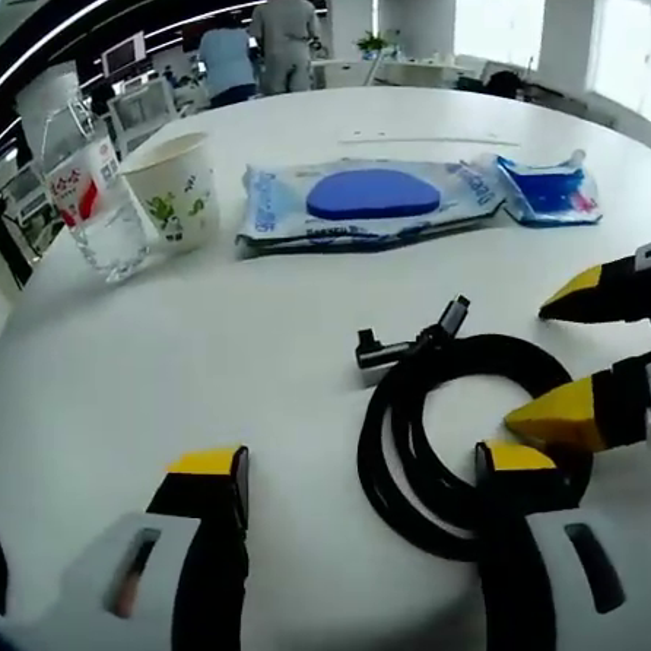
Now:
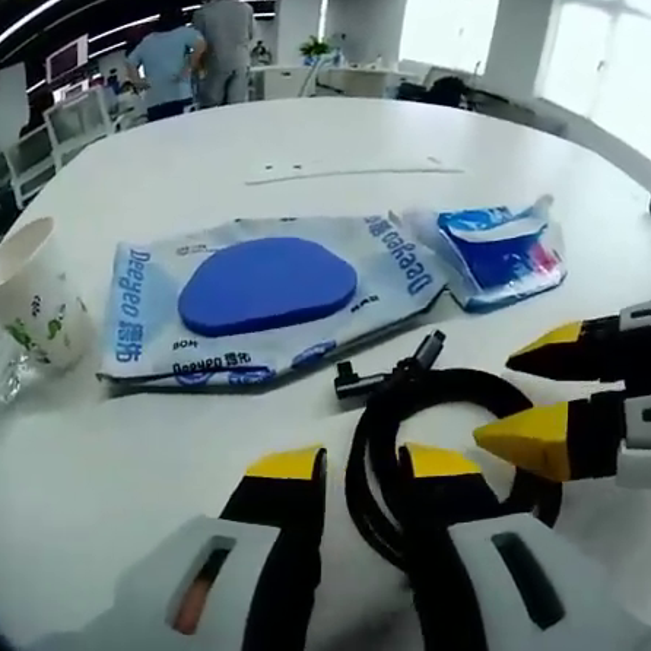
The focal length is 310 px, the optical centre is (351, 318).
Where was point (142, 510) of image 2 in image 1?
[266, 328]
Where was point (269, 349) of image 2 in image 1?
[379, 227]
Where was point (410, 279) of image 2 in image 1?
[479, 196]
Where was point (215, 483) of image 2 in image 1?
[337, 305]
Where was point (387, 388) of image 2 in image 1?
moved
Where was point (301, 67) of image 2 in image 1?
[360, 62]
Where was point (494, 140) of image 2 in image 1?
[546, 125]
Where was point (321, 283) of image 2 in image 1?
[415, 194]
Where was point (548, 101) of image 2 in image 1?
[599, 95]
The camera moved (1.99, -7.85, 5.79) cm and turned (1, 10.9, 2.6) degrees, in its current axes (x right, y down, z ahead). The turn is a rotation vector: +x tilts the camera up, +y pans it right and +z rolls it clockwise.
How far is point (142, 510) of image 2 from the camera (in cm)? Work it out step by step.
In image 1: (266, 328)
Lens distortion: too large to triangulate
Estimated depth ≈ 9.9 cm
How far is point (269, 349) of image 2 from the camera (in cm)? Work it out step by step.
In image 1: (379, 227)
Lens distortion: small
Corrected for the turn = (379, 227) rotated by (-1, -10.9, -2.6) degrees = (316, 233)
Parallax in y = 233 - 349 = -116 px
Pixels from centre = 233 - 318 = -85 px
Depth = (focal length · move down - pixels from centre · move ahead) / parallax = (310 · (-7.85) - (-85) · 5.79) / (-116) = (-2433.5 - (-492.15)) / (-116) = -1941.35 / (-116) = 16.7 cm
